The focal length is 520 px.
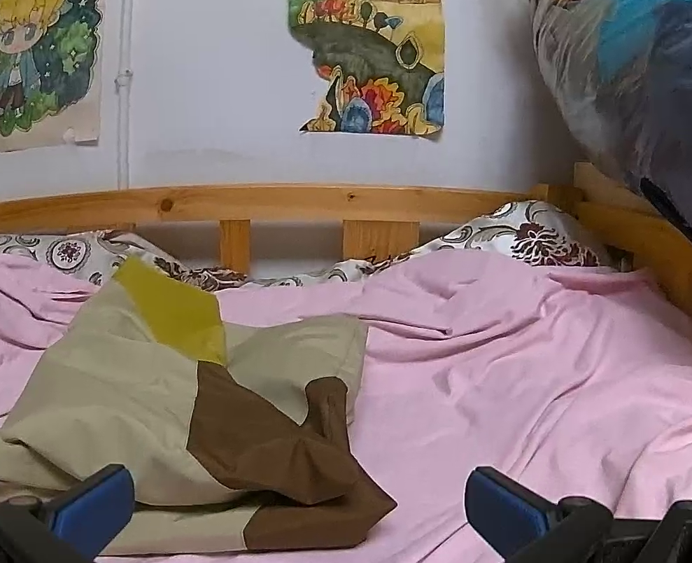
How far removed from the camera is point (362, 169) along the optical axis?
0.858 m

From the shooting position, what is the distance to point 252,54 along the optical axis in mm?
807

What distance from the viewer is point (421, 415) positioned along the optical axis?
456 millimetres

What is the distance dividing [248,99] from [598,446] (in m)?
0.729

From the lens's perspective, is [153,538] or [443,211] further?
[443,211]

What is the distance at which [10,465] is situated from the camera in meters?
0.256

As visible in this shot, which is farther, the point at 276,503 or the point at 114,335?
the point at 114,335

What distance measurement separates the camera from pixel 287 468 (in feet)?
0.912

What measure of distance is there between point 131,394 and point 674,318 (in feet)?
1.774

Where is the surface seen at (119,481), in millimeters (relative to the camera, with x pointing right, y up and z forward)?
(-54, -47, 109)

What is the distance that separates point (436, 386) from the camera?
50.7cm

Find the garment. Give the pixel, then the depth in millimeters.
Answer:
[182, 412], 325 millimeters

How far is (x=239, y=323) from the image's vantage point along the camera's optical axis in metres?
0.625

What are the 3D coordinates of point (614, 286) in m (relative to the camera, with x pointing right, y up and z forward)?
(0.315, 0.003, 0.551)

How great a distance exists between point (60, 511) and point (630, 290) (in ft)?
1.994

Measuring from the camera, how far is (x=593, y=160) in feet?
2.134

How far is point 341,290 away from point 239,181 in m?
0.283

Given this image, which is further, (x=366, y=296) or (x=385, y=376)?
(x=366, y=296)
